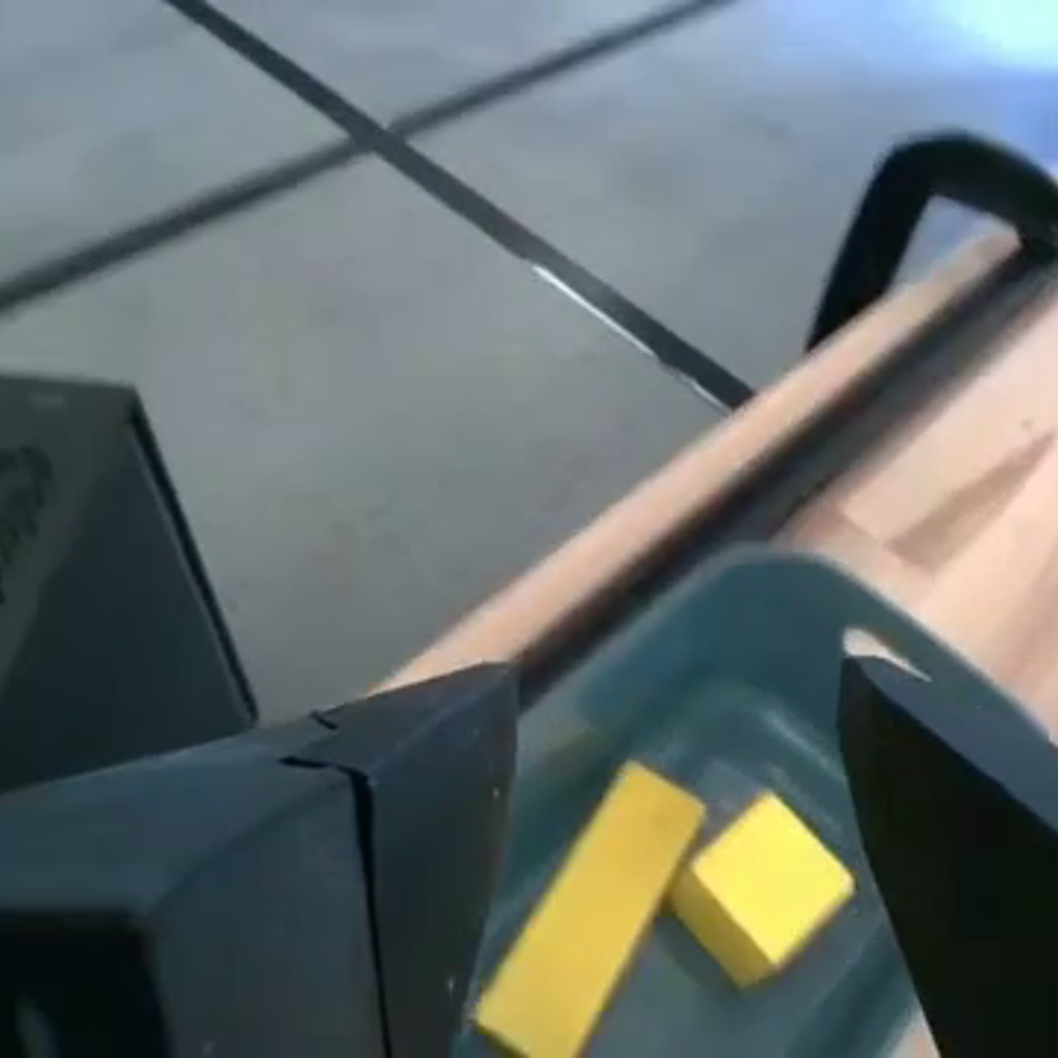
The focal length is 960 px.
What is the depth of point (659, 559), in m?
0.304
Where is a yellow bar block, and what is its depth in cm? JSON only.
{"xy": [562, 968], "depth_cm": 21.3}
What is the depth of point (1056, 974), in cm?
6.5
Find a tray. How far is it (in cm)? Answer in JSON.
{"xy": [700, 695], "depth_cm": 27.8}
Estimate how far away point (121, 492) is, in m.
0.684
